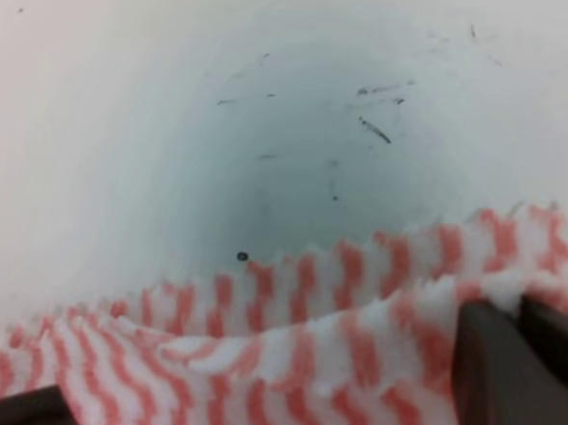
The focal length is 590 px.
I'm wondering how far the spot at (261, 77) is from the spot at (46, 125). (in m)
0.09 meters

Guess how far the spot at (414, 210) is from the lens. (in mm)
181 millimeters

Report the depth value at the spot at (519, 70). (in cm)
18 centimeters

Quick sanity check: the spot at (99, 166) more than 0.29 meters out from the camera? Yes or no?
no

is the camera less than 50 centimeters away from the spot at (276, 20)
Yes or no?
yes

